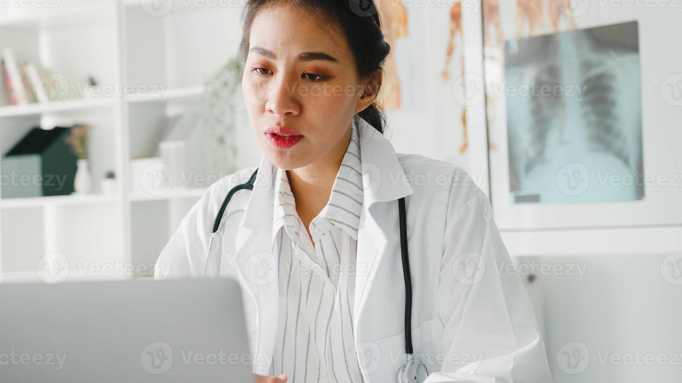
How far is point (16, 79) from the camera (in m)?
2.723
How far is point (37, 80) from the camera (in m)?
2.744
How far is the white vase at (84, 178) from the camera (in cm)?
269.5
